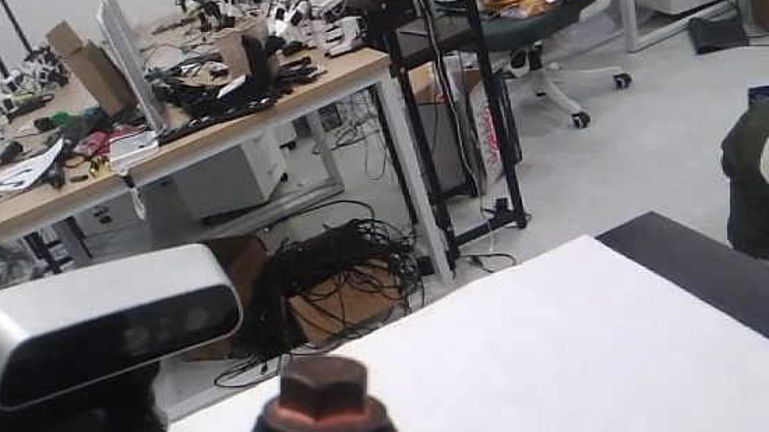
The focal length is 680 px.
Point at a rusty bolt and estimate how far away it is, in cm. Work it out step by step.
Pixel: (324, 386)
Edge pixels: (281, 388), (366, 388)
Apparent span = 366 - 281 = 85 px
Actual span ≈ 1.3 cm
Depth = focal length · actual span / apparent span = 680 · 1.3 / 85 = 10.4 cm
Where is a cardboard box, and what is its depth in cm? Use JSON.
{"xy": [85, 59], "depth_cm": 195.9}
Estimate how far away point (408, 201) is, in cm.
216.6
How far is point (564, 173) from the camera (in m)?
2.428
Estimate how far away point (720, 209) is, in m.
1.938
